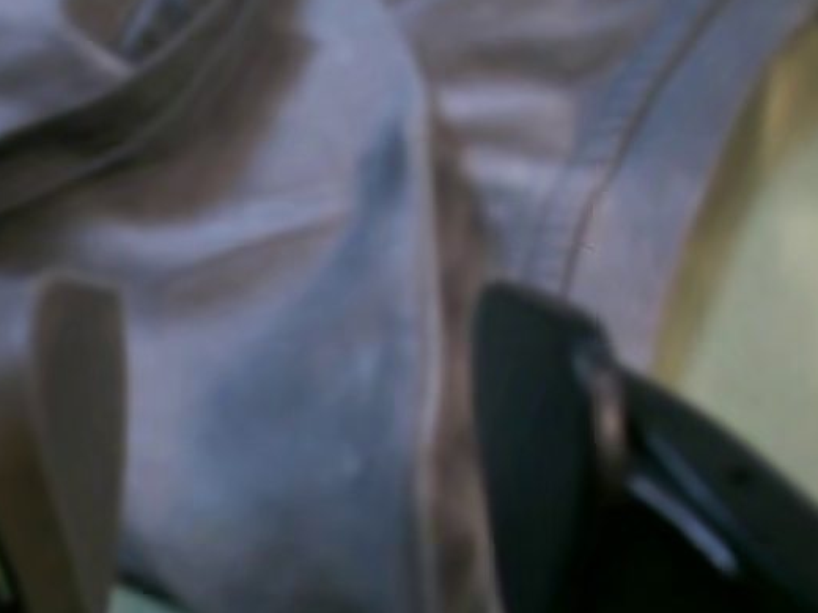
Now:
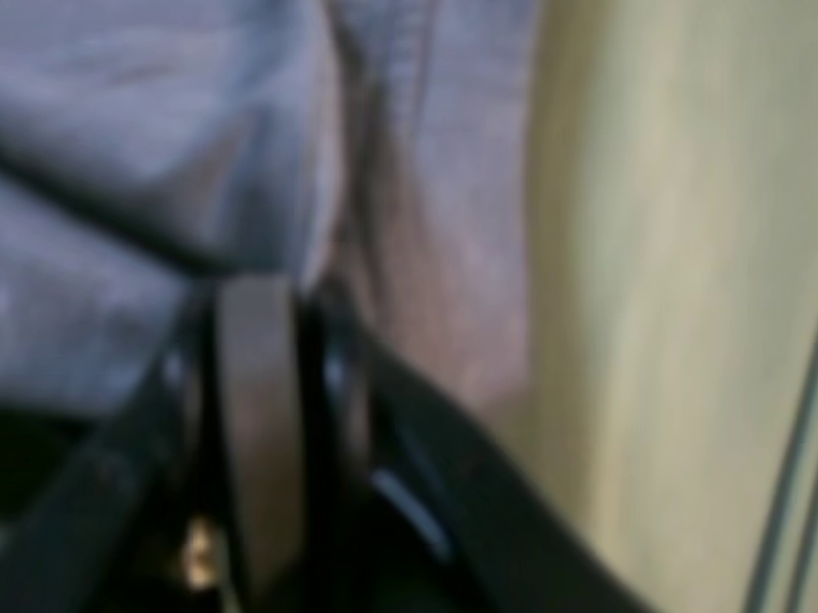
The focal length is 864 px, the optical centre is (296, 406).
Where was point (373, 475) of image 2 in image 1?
on the gripper
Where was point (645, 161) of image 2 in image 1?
out of view
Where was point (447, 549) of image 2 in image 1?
on the gripper
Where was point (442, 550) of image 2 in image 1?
on the gripper
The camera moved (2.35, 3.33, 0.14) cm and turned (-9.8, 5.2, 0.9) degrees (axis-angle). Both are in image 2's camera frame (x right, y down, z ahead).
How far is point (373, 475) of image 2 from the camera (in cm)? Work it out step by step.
Match in image 1: it moves with the camera, so can't triangulate
Depth ~ 9.2 cm
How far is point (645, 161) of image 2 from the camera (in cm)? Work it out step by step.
Match in image 1: out of view, so can't triangulate
Depth ~ 16.5 cm
